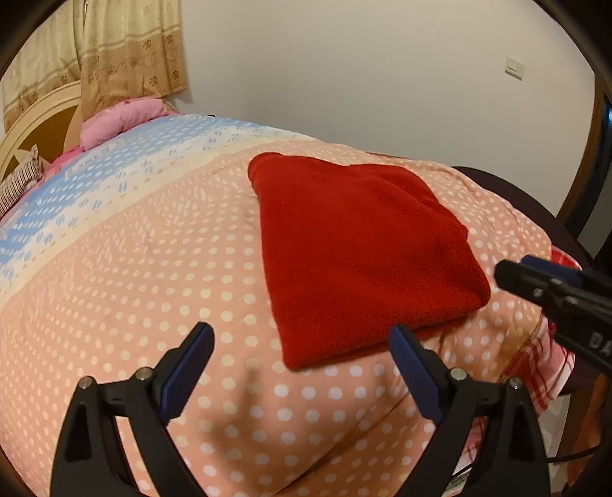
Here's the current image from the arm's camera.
Determine whether pixel (x=429, y=233) or pixel (x=394, y=394) is closer to the camera.
pixel (x=394, y=394)
Pixel (x=342, y=236) and pixel (x=356, y=337): which one is nearer to the camera?
pixel (x=356, y=337)
i need the depth for pixel (x=410, y=429)
I need it in centimeters.
14.0
I want to know how far pixel (x=437, y=312) is from the camera. I need it in centimeters.
15.8
